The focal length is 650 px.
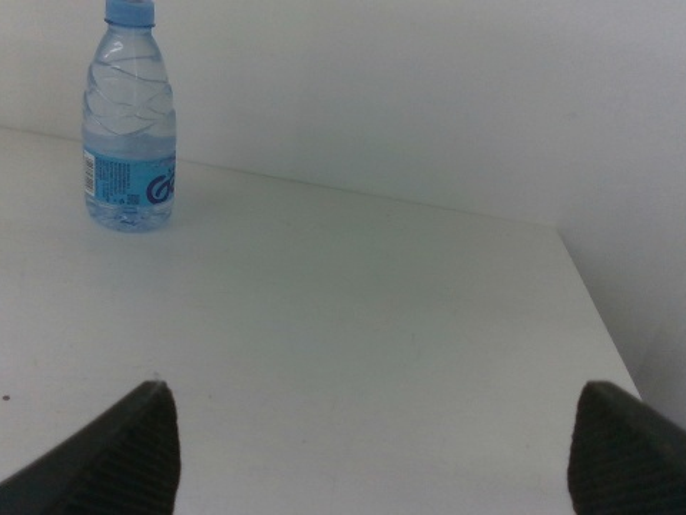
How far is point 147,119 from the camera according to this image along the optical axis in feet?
1.534

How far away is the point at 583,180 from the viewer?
0.643 metres

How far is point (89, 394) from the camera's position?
0.346 m

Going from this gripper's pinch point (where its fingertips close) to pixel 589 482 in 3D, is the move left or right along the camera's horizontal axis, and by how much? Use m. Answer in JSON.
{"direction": "right", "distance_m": 0.036}

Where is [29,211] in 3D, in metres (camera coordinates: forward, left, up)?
(0.486, 0.235, 0.035)

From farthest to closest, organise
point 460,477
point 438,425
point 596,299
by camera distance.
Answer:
1. point 596,299
2. point 438,425
3. point 460,477

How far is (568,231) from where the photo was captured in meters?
0.671

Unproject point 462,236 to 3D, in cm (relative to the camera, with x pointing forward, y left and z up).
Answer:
(61.0, -11.3, 2.0)

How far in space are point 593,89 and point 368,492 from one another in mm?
442

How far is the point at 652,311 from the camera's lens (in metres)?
0.713

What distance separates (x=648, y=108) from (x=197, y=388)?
48.5 centimetres

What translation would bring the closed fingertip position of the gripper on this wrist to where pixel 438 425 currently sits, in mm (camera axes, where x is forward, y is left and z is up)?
(261, -49, -67)

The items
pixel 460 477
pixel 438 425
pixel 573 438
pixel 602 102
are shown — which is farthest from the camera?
pixel 602 102

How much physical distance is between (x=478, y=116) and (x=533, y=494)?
0.375 m

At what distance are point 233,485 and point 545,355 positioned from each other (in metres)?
0.251

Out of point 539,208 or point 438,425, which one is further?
point 539,208

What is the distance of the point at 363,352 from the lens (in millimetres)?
426

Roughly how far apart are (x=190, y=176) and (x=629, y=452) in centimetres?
54.5

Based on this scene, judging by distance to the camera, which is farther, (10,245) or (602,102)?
(602,102)

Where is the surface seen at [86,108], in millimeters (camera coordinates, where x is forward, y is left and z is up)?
(466, 184, 107)

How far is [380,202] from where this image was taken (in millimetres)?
640

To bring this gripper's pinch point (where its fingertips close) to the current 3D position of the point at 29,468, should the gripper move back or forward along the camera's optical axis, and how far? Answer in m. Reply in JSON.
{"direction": "back", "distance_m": 0.033}

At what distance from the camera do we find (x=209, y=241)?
0.506 metres

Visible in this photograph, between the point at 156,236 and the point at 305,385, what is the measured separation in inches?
7.38

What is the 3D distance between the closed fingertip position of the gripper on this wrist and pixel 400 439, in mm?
256

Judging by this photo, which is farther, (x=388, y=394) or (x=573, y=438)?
(x=388, y=394)

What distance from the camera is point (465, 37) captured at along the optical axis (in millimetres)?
582
